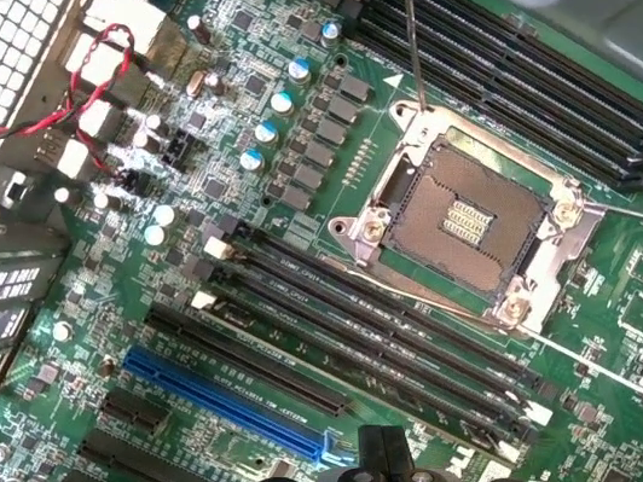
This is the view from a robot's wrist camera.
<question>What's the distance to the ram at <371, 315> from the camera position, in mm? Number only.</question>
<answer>206</answer>
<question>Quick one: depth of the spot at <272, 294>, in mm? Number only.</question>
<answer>202</answer>
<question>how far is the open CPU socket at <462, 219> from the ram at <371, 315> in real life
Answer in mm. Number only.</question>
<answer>58</answer>
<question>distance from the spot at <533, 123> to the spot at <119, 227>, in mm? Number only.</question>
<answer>183</answer>
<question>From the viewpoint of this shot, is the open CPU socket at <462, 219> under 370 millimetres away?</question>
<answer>yes</answer>
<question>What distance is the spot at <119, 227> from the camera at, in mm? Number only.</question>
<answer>207</answer>
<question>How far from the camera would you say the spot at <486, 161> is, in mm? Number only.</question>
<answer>206</answer>
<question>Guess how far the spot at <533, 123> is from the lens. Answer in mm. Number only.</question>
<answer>202</answer>
